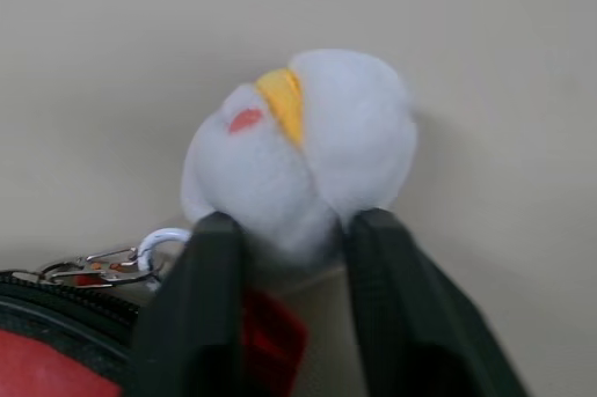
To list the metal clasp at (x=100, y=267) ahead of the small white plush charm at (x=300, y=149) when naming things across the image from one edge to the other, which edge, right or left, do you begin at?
Left
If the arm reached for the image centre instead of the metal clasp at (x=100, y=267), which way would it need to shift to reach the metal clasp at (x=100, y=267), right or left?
Left
